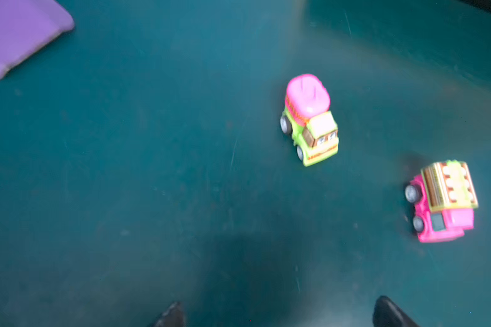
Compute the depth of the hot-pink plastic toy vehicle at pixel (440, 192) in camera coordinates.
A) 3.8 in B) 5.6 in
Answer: B
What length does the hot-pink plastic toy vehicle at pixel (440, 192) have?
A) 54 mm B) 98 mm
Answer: A
